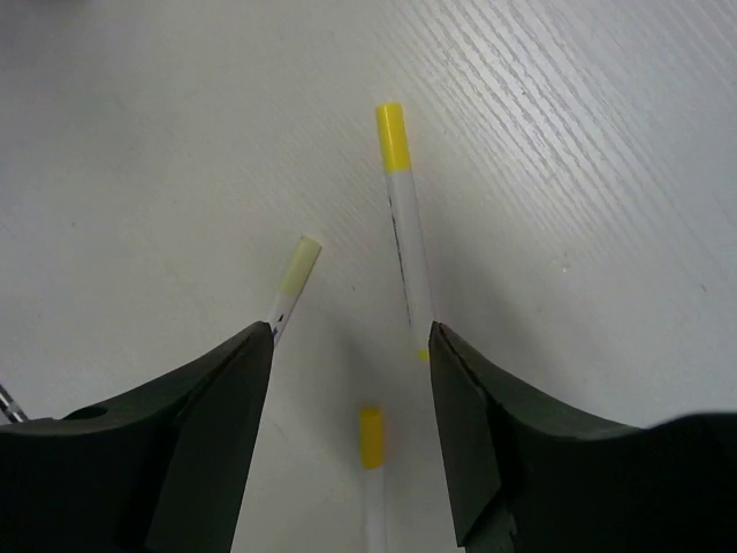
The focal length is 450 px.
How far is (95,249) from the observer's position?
0.869 ft

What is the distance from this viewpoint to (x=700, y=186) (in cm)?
18.6

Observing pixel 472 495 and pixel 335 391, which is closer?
pixel 472 495

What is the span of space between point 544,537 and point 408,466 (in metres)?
0.192

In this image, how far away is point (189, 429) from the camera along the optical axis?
0.277ft

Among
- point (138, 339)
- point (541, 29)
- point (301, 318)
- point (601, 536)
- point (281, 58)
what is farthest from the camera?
point (138, 339)

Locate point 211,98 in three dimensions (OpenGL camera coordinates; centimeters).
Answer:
(-8.0, 9.4, -22.8)

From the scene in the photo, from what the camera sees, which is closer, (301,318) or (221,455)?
(221,455)

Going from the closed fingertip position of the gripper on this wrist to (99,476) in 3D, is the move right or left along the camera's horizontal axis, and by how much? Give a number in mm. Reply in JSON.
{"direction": "left", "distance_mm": 28}

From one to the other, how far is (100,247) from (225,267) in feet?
0.269

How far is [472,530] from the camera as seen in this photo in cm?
9.5

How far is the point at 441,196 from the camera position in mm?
212

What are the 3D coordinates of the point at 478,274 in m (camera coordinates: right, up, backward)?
(0.052, 0.004, -0.215)

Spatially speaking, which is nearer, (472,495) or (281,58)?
(472,495)

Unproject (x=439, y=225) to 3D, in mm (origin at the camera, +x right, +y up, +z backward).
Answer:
(34, 28, -215)

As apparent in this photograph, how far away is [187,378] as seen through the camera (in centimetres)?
9.7

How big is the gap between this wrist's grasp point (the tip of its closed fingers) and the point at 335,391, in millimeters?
106

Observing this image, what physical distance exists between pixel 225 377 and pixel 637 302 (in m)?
0.183

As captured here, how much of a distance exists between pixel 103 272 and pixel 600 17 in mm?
286

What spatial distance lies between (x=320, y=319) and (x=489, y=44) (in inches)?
6.00

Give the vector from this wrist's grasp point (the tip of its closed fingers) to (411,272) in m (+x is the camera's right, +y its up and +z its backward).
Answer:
(0.027, 0.022, -0.072)

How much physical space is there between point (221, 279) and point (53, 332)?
0.430 feet

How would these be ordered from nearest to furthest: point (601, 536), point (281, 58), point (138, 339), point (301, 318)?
1. point (601, 536)
2. point (281, 58)
3. point (301, 318)
4. point (138, 339)

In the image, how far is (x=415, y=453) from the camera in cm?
24.3

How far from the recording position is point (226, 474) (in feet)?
0.351

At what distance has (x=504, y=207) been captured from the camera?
206mm

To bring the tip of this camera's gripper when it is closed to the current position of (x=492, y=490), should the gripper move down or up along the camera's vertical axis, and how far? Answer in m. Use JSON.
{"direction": "down", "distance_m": 0.020}
